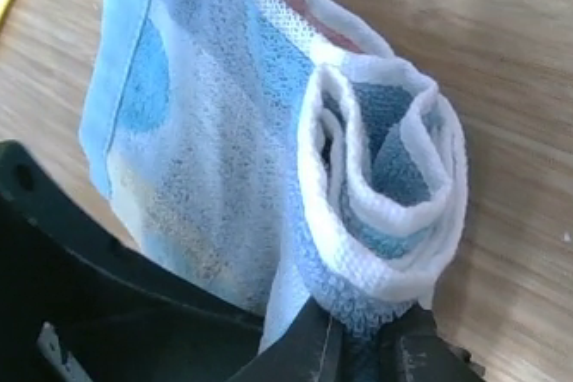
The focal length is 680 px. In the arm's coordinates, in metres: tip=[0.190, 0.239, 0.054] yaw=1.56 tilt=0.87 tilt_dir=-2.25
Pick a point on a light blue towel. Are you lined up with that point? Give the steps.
Light blue towel: pixel (277, 159)
Going straight down, the gripper lands at: (480, 243)
Gap right in the picture: about -0.058 m
Gap up in the picture: about 0.015 m
Picture right, in the arm's axes = (cos(yaw), sin(yaw)) = (cos(1.56), sin(1.56)) = (0.011, 1.000)
Picture up, in the arm's axes = (-sin(yaw), cos(yaw)) = (-1.000, 0.011)
Move = gap right * picture right + gap up * picture up = -0.058 * (0.011, 1.000) + 0.015 * (-1.000, 0.011) = (-0.016, -0.058) m
Goal = tip + move = (0.190, 0.239) + (-0.016, -0.058) = (0.174, 0.181) m
Length of the move = sqrt((-0.016)^2 + (-0.058)^2) = 0.060 m
Lined up (within 0.02 m)? 0.060 >= 0.02, so no
